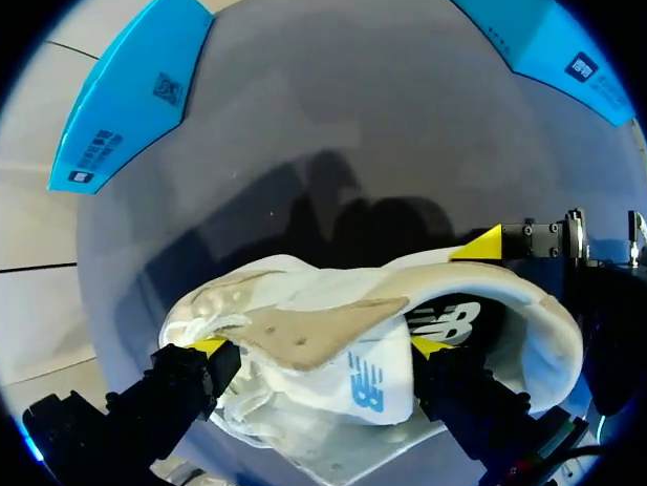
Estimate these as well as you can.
[request] Is the dark insole at [452, 321] in excess of 8 centimetres from the lens? Answer yes or no.
[reply] yes
[request] How far is pixel [313, 342] from me, looking through this camera? No need to be exact. Don't use digits.
[reply] six centimetres
[request] For this image, determine the depth of pixel [430, 232]. No need to be exact. Don't use digits.
[reply] fifteen centimetres
[request] Estimate how far from the lens pixel [399, 254] is. No need to be exact. Don't use digits.
[reply] sixteen centimetres
[request] For the log: distance between the dark insole at [452, 321] and pixel [501, 274]? No need to be exact. Don't use digits.
[reply] five centimetres
[request] How far away does pixel [501, 274] sit from the point where this was shot? No need to be exact. Don't use digits.
[reply] eight centimetres
[request] What depth would a depth sensor at the camera report for pixel [170, 238]? No need to be exact. Don't use digits.
[reply] twenty-one centimetres
[request] Not the pixel distance, the real one: how far is pixel [356, 163] from pixel [430, 232]? No need to be exact. Don't use digits.
[reply] eight centimetres
